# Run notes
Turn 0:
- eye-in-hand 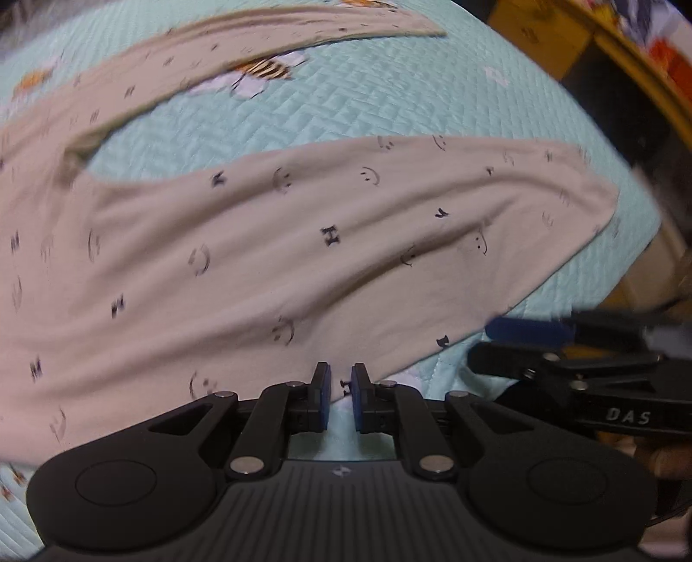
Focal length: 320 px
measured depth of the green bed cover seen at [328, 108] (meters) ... 0.23
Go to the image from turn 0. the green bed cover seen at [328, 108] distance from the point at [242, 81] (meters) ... 0.09
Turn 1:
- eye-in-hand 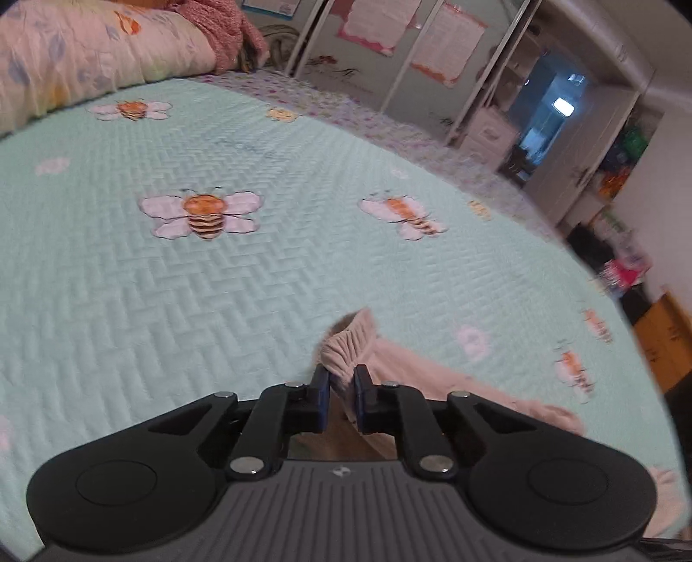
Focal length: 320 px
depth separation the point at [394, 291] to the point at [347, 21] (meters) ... 1.30
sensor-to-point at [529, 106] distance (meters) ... 2.36
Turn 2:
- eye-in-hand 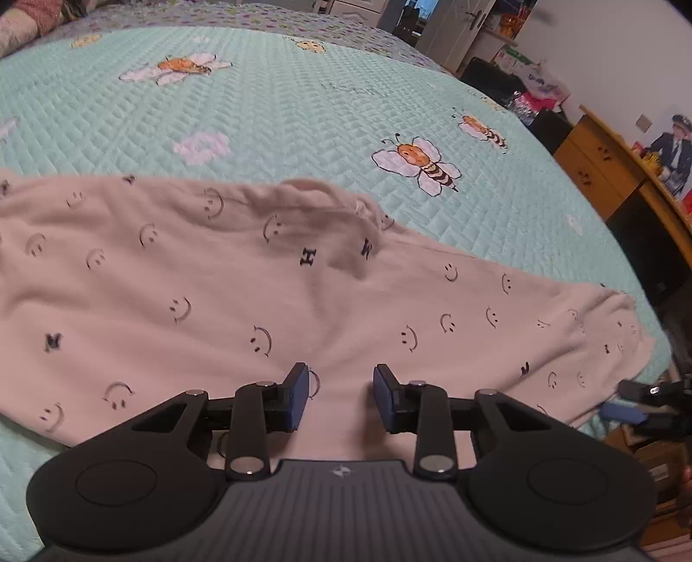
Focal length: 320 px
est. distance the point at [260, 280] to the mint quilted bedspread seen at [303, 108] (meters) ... 0.27
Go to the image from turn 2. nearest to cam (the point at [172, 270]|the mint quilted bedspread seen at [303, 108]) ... point at [172, 270]
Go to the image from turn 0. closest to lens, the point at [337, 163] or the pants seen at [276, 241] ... pants seen at [276, 241]
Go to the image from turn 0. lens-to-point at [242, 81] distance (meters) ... 0.23
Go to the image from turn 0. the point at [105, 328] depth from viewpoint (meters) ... 0.13
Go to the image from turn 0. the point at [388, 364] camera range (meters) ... 0.16
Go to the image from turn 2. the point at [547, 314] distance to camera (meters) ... 0.24
